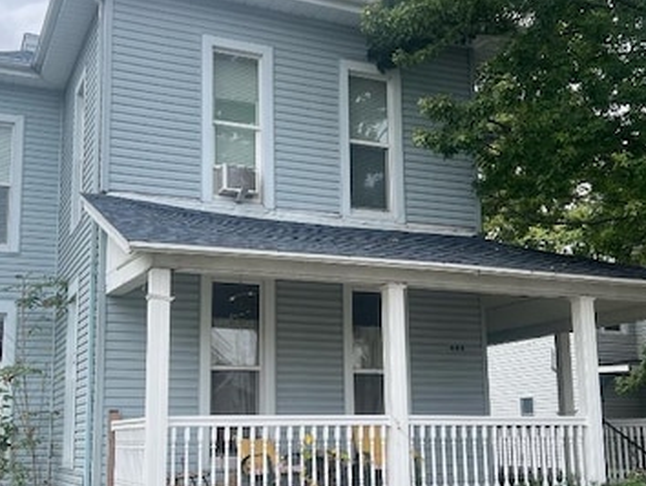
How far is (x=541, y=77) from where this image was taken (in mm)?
11046

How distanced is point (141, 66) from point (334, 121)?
2.58 metres

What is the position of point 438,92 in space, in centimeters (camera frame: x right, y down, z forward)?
(162, -210, 1171)

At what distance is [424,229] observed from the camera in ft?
36.5

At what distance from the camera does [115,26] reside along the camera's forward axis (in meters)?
9.76

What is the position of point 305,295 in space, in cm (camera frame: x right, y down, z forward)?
(-21, 63, 996)

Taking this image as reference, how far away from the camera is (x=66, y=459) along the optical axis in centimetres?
1042

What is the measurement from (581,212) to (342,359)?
636 centimetres

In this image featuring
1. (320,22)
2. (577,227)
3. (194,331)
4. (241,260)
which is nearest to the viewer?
(241,260)

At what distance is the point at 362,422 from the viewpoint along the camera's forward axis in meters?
7.91

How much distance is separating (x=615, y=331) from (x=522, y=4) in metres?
12.3

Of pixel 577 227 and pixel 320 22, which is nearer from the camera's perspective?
pixel 320 22

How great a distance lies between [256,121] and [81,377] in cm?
382

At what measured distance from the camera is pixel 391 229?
10.9m

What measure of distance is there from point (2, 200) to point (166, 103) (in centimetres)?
365

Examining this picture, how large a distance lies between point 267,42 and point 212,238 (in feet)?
12.6

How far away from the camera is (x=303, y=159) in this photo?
34.8 ft

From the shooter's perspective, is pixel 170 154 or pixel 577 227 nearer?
pixel 170 154

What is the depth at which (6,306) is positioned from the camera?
38.1 ft

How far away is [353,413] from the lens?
9912 mm

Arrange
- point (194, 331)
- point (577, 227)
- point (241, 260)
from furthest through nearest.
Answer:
point (577, 227) → point (194, 331) → point (241, 260)

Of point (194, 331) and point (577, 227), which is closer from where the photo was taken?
point (194, 331)

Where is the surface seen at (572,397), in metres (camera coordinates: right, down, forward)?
(3.92, 2.43, 12.99)
